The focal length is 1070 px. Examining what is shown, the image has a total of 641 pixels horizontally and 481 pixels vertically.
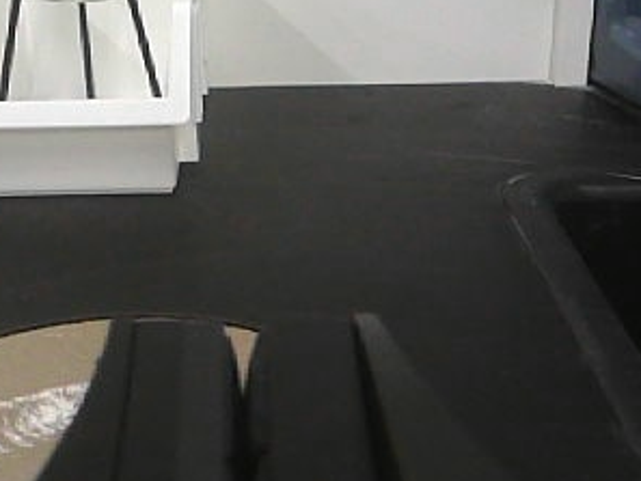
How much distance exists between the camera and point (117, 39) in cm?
75.9

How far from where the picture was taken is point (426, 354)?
19.42 inches

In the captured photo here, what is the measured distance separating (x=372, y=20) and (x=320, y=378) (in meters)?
0.742

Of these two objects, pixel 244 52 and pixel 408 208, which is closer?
pixel 408 208

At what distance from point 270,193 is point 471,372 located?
8.37 inches

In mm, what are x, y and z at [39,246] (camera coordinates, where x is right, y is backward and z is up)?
(-154, -584, -4)

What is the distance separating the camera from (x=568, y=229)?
66.1 centimetres

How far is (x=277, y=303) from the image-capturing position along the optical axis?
533mm

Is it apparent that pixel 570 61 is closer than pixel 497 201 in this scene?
No

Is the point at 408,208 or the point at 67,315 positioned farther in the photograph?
the point at 408,208

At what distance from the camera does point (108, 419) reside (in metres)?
0.096

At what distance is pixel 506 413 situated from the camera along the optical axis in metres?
0.455

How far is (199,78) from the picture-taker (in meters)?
0.686

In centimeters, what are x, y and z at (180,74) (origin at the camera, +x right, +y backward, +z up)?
(-8.1, -61.1, 9.6)

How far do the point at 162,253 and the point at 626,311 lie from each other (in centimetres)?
29.5

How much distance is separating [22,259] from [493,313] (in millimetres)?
246

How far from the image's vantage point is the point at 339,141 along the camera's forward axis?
730 mm

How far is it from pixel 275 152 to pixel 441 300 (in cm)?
21.3

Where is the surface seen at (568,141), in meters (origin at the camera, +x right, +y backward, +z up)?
(0.165, -0.729, 0.067)

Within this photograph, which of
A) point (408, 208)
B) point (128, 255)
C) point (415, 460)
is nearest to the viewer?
point (415, 460)

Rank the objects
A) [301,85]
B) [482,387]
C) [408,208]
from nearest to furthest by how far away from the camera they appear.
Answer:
[482,387] < [408,208] < [301,85]

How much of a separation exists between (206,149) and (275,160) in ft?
0.165

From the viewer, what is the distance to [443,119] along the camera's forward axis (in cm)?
76.9
